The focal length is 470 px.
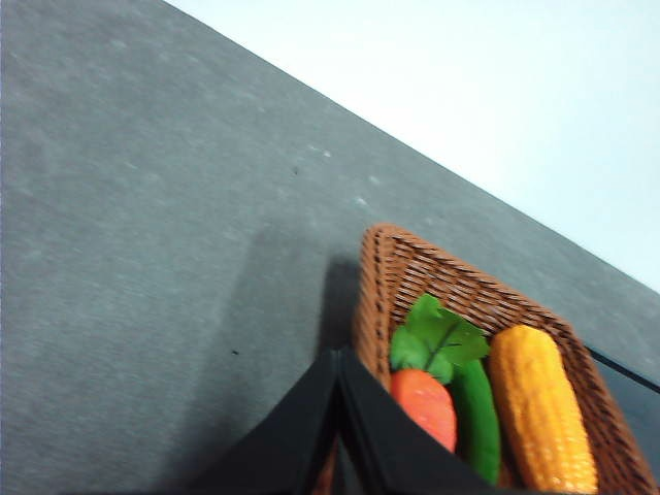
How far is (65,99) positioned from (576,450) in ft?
1.403

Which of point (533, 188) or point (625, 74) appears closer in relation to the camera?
point (625, 74)

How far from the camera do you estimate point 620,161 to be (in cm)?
76.6

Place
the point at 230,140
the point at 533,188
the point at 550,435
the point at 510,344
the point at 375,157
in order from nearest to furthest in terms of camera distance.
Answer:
the point at 550,435 → the point at 510,344 → the point at 230,140 → the point at 375,157 → the point at 533,188

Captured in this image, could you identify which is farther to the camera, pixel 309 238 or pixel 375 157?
pixel 375 157

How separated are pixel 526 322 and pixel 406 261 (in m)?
0.112

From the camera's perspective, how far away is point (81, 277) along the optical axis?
0.826 feet

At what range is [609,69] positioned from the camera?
0.685 m

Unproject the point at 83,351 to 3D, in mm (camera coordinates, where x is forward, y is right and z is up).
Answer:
(222, -123, -49)

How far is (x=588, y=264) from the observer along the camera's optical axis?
0.790 m

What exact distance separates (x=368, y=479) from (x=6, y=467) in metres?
0.167

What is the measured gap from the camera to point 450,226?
591 mm

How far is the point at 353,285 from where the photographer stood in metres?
0.381

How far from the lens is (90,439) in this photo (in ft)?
0.640

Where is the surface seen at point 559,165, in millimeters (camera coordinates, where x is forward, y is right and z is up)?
(774, 355, 134)

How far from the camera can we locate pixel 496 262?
0.584 metres

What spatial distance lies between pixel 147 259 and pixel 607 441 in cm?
31.0

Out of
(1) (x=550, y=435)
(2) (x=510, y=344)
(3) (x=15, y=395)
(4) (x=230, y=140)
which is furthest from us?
(4) (x=230, y=140)

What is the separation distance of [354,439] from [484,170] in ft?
2.465

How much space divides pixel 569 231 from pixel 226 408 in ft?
2.536

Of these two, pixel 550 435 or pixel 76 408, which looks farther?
pixel 550 435

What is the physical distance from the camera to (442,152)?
0.770 metres

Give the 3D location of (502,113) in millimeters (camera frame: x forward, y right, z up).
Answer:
(730, 247, 206)
